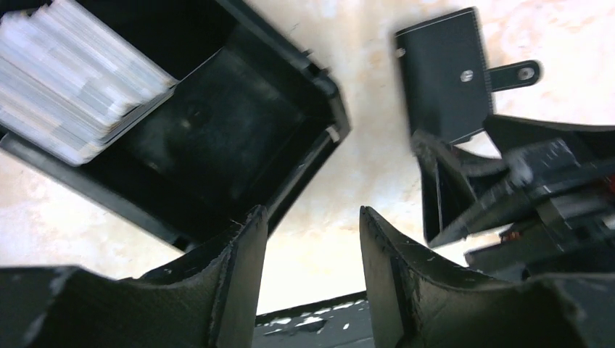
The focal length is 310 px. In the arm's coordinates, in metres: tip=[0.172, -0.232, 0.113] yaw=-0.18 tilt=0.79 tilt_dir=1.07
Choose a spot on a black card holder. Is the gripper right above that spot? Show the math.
Black card holder: pixel (451, 83)
Where the gripper would land: (285, 192)
Error right in the picture ~ 0.149 m
Error up in the picture ~ 0.080 m
Picture right, in the arm's axes = (cos(yaw), sin(yaw)) = (cos(-0.18), sin(-0.18)) = (0.984, -0.179)
Picture up, in the arm's axes = (-sin(yaw), cos(yaw)) = (0.179, 0.984)
Move = error right * picture right + error up * picture up = 0.149 * (0.984, -0.179) + 0.080 * (0.179, 0.984) = (0.161, 0.052) m
Goal = tip + move = (0.172, -0.232) + (0.161, 0.052) = (0.333, -0.180) m
Distance to move = sqrt(0.161**2 + 0.052**2) = 0.169 m
Lined up (within 0.02 m)? 0.169 >= 0.02, so no
